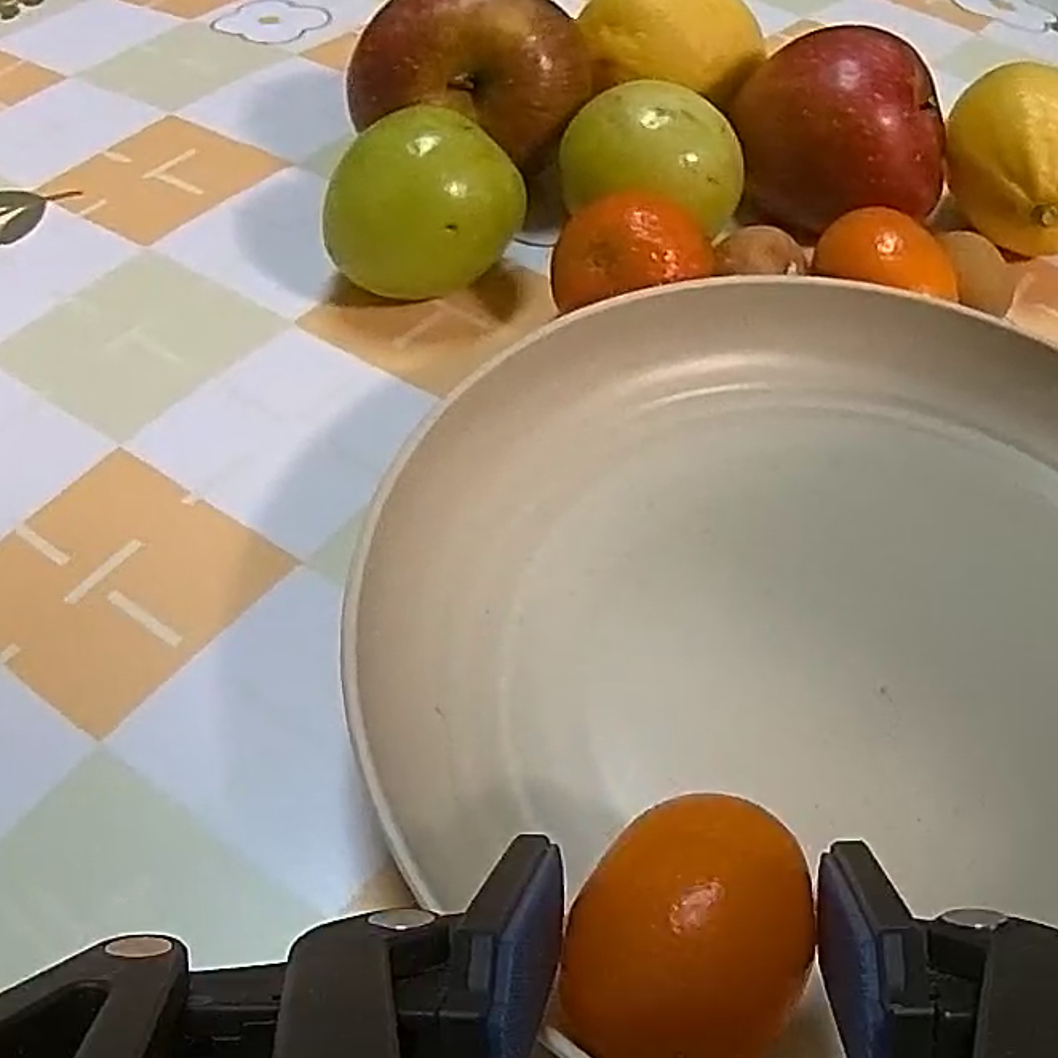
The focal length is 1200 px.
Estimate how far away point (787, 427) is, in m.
0.26
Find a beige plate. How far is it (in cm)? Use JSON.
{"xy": [833, 592], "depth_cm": 23.8}
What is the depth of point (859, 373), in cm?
27.2
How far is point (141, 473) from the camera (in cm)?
23.7
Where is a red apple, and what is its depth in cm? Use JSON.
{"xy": [851, 119], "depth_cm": 28.9}
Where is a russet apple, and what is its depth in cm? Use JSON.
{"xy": [469, 56], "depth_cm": 28.2}
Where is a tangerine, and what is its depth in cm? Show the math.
Pixel: (689, 934)
Edge pixels: (590, 875), (796, 1009)
Size in the image = √((796 − 590)² + (1009 − 875)²) = 246 px
True size ≈ 3.3 cm
Depth = focal length × true size / size in the image = 1200 × 3.3 / 246 = 16.1 cm
